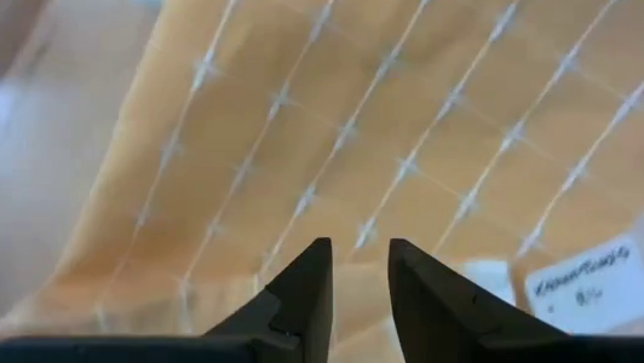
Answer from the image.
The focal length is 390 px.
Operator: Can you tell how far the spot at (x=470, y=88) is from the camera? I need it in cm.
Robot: 17.0 cm.
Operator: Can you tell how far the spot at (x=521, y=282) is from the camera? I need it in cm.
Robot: 17.3 cm.
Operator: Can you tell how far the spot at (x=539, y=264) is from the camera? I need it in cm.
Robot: 17.1 cm.
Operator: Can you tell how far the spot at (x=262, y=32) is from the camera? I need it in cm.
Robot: 17.8 cm.
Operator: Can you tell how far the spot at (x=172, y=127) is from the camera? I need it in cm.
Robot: 18.6 cm.
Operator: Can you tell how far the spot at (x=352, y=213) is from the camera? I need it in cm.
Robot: 18.2 cm.
